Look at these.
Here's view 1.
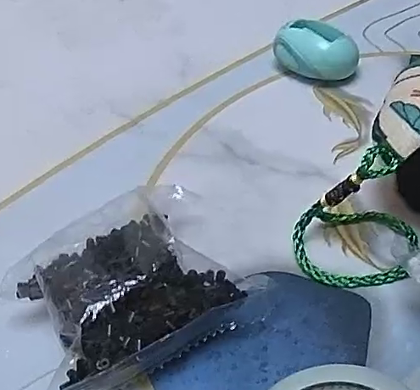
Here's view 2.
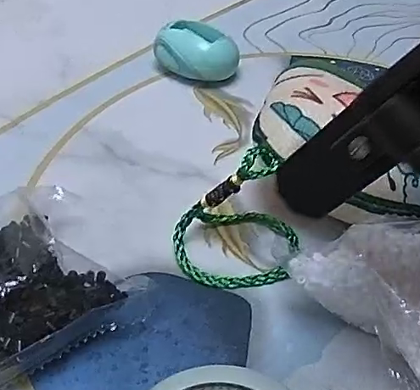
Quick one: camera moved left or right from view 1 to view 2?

right

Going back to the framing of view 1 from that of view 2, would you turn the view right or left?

left

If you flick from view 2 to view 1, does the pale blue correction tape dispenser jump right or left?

right

